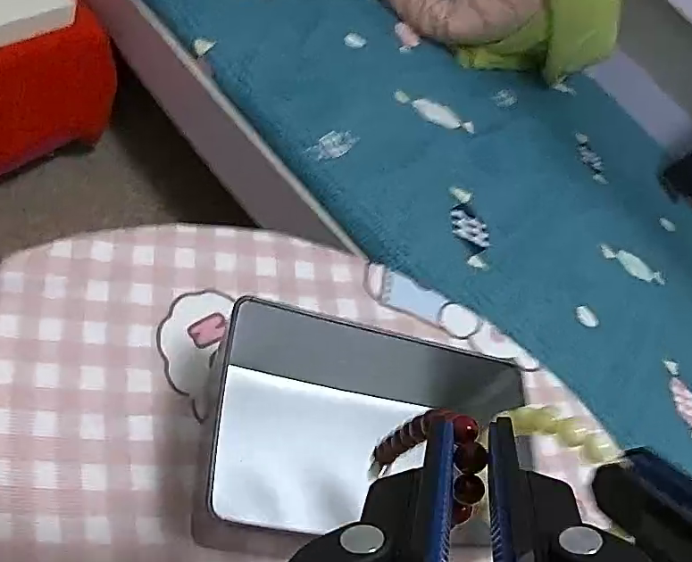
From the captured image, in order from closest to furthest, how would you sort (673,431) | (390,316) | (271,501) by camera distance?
(271,501) → (390,316) → (673,431)

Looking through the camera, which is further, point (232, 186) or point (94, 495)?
point (232, 186)

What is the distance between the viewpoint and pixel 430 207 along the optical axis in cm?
84.6

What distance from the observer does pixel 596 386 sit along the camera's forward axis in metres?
0.759

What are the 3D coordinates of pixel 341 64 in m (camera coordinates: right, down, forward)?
(-0.022, -0.401, 0.971)

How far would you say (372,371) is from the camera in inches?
10.61

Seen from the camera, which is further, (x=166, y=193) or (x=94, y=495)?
(x=166, y=193)

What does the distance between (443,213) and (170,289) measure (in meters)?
0.623

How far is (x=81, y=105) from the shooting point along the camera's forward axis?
3.280ft

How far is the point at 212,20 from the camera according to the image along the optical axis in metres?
0.901

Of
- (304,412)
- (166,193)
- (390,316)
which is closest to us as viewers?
(304,412)

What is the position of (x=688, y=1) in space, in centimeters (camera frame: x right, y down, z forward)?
(91.3, -81.4, 117.3)

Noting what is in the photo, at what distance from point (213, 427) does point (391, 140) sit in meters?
0.776

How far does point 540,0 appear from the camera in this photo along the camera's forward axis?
3.446 ft

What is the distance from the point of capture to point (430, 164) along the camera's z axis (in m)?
0.909

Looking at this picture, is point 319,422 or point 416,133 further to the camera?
point 416,133

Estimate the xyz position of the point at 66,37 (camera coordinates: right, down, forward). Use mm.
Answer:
(-542, -440, 850)

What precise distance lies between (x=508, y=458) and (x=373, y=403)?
192 millimetres

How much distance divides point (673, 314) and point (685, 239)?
1.076 feet

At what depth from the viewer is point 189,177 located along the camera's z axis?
4.024ft

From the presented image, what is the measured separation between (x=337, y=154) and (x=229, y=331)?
650 millimetres

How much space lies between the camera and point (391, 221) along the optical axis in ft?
2.595

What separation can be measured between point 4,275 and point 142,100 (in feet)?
3.878
